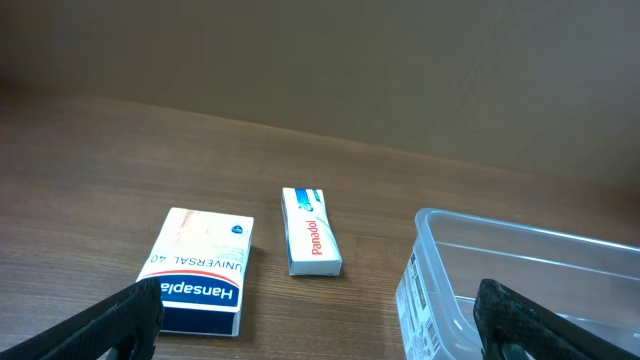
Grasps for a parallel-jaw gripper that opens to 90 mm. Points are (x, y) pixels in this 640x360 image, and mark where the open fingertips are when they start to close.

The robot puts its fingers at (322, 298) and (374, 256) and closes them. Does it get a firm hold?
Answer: No

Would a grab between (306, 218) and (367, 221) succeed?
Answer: No

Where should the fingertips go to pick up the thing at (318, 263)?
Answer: [[271, 235], [337, 230]]

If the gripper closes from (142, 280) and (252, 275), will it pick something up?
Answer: Yes

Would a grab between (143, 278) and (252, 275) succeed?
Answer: Yes

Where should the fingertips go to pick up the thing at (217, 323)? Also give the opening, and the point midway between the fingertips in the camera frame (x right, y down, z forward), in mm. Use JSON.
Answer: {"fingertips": [[143, 278], [252, 274]], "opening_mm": 90, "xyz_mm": [-105, 84, 282]}

